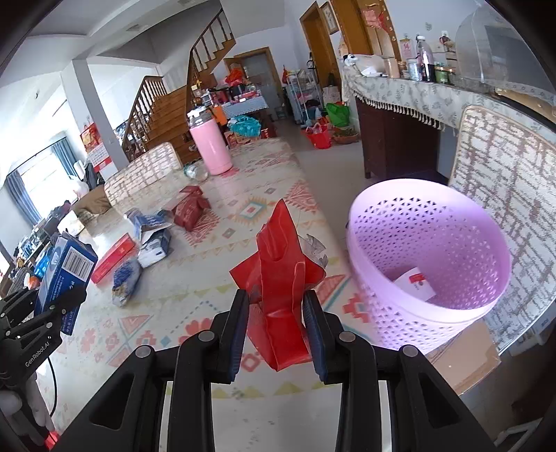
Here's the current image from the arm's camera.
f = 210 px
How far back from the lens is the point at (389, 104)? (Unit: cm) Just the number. 89.2
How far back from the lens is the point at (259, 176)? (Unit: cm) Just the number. 44.3
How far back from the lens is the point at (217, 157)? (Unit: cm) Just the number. 49.9
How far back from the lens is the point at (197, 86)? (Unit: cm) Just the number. 232.2
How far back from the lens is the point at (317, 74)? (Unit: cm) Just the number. 287.3
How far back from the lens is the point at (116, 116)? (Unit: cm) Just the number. 386.7
